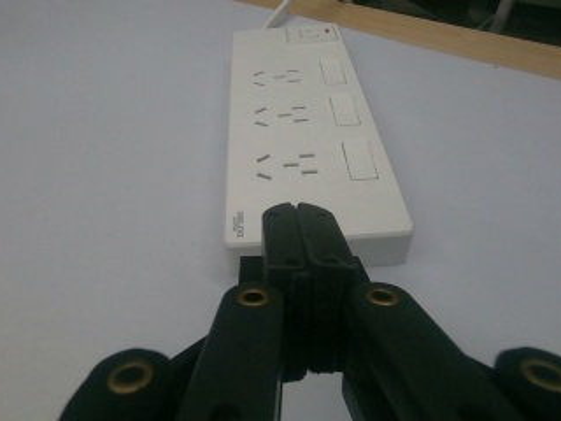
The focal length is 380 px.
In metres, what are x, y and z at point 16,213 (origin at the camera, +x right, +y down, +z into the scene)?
(-0.154, 0.002, 0.211)

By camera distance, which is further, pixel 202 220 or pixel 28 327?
pixel 202 220

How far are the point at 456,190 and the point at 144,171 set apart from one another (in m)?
0.184

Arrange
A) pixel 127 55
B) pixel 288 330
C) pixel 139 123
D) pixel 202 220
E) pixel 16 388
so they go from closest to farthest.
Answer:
pixel 288 330
pixel 16 388
pixel 202 220
pixel 139 123
pixel 127 55

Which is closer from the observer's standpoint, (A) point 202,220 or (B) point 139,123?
(A) point 202,220

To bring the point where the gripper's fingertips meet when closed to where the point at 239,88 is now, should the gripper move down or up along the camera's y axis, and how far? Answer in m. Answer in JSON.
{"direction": "up", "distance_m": 0.087}

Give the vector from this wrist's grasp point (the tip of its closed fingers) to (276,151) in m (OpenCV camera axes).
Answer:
(-0.003, -0.038, 0.093)

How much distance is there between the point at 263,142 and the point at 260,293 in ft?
0.486

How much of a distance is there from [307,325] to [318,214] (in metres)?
0.033

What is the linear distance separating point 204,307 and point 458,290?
0.378ft

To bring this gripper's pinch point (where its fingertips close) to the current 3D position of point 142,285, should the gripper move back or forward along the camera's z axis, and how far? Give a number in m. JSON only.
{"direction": "forward", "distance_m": 0.067}

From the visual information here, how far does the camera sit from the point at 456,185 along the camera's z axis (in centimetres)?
22.1

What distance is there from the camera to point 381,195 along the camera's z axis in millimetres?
184

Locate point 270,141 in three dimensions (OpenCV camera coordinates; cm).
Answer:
(-0.6, -3.8, 21.2)

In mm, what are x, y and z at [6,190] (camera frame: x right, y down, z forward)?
(-171, -13, 224)

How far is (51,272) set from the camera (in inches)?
7.25

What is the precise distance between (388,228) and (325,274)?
0.103 metres

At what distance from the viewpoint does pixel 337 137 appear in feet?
0.697

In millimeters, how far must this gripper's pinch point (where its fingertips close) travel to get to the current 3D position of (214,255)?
87

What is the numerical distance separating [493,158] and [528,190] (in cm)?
2.8

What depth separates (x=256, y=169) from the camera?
7.79 inches

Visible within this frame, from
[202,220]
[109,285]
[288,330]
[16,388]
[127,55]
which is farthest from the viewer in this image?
[127,55]

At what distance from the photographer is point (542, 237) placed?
0.646 feet

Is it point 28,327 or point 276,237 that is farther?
point 28,327

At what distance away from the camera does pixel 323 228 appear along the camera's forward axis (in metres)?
0.093

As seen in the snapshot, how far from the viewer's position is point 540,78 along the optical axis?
29.1 cm

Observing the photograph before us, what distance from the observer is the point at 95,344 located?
0.160 metres
